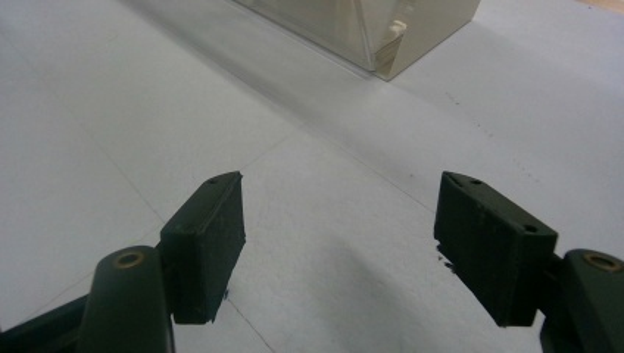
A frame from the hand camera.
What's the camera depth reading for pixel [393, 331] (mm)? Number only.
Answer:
121
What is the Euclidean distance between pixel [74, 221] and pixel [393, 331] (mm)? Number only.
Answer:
147
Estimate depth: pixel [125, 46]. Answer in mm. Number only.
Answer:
232
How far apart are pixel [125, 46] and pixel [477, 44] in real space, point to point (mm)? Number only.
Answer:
267
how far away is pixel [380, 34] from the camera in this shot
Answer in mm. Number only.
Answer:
202
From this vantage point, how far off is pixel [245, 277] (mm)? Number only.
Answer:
132
